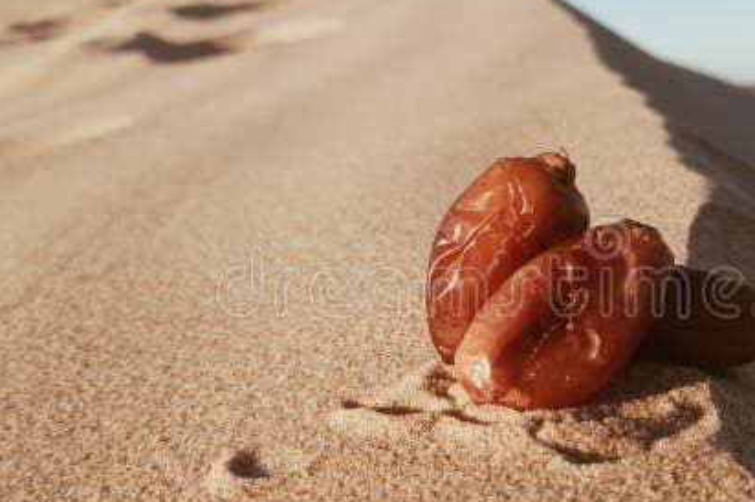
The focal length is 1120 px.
Tell me the distance from the camera to the brown date located at 565,319. I need it in cm. Round it. Spell it out. seventeen centimetres
Say the depth of the spot at 607,264. I need it in cm. Round it. Spell it out. seventeen centimetres
distance from the spot at 607,264 to the brown date located at 565,319 (cm)? Round it. Spell it out. one centimetre
Measure the spot at 592,306 to the spot at 519,213, straight line. I need it in cm. Round it. Spell it out. two centimetres
Depth to the spot at 592,306, please. I need it in cm. Round it. Spell it out. seventeen centimetres
What is the depth value of the spot at 547,339 (cm)? Round it. Spell it out. seventeen centimetres
